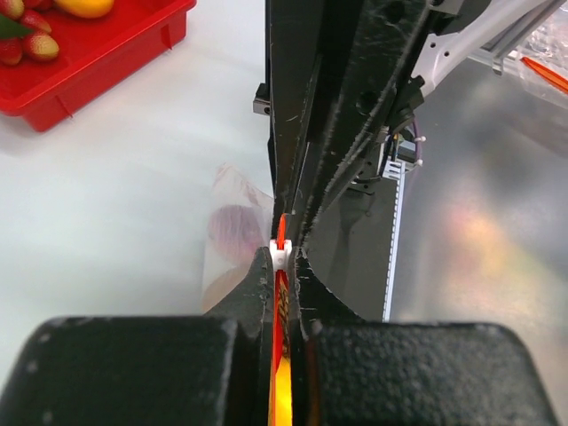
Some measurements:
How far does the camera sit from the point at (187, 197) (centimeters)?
45.7 centimeters
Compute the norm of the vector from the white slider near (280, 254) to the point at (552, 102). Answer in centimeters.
78.7 centimeters
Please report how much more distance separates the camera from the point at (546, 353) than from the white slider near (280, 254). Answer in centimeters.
35.9 centimeters
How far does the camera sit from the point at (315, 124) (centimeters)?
14.5 centimeters
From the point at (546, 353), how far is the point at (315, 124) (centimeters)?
56.5 centimeters
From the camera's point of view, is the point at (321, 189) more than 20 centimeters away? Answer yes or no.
no
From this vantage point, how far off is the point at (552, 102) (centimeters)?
67.7 centimeters
